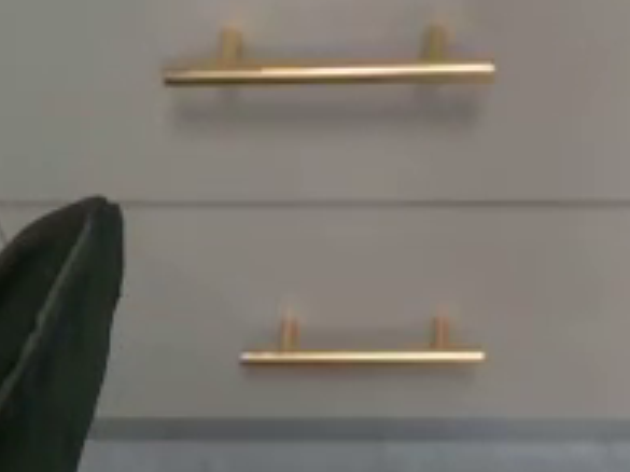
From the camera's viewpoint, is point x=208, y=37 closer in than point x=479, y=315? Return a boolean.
true
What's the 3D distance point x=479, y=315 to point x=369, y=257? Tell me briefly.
About 80 mm.
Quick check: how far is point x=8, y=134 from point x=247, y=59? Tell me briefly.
Roughly 132 mm in a straight line.
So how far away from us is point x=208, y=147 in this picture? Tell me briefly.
Depth: 530 mm.
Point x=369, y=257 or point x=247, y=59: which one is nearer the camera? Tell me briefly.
Point x=247, y=59, by the look of it.
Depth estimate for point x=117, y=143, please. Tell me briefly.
Roughly 536 mm from the viewpoint.
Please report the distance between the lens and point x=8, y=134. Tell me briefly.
540 mm, roughly.
